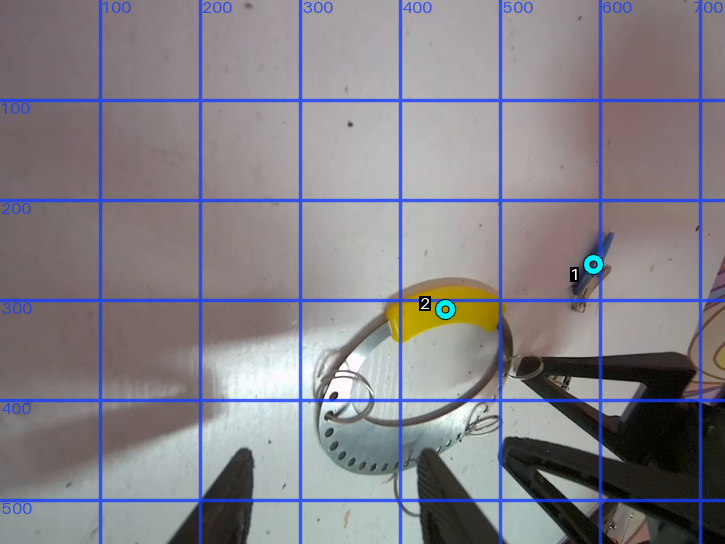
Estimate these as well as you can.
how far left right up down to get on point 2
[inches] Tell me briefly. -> The offset is 2.1 inches right and 0.4 inches up.
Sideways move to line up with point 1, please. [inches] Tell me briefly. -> That's 7.1 inches right.
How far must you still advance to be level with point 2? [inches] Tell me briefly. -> Around 2.8 inches to go.
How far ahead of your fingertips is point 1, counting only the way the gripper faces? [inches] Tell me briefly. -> Estimated 5.7 inches.
